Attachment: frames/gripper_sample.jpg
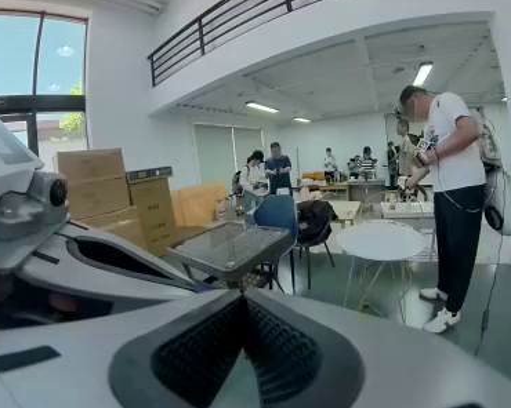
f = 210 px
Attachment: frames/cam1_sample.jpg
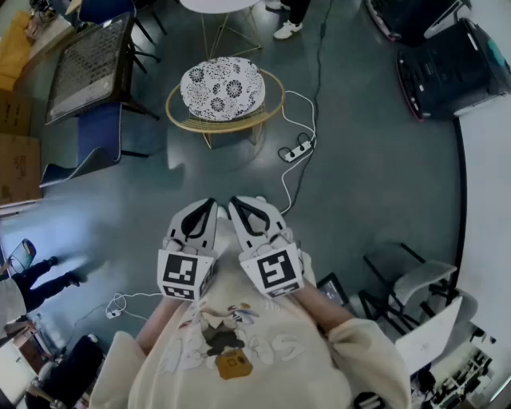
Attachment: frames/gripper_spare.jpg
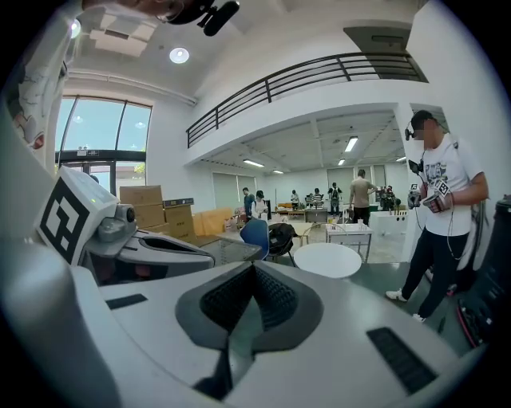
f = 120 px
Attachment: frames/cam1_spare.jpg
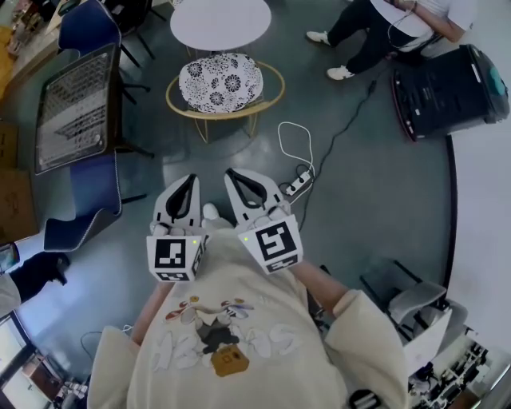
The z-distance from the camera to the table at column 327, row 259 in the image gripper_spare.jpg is 0.8 m.
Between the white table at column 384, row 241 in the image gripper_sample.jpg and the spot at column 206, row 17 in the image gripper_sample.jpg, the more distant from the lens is the spot at column 206, row 17 in the image gripper_sample.jpg.
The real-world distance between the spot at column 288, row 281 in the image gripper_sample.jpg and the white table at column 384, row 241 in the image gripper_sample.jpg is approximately 1.1 m.
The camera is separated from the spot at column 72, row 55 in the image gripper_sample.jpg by 2.1 m.
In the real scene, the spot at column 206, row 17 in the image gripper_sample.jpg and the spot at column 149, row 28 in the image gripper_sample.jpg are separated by 1.5 m, point to point.
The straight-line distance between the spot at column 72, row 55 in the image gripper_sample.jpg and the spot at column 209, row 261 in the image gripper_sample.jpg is 3.7 m.
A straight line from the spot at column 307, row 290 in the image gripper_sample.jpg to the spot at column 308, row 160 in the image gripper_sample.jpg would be 3.9 m long.
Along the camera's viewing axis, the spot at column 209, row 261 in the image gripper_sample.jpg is 1.0 m out.
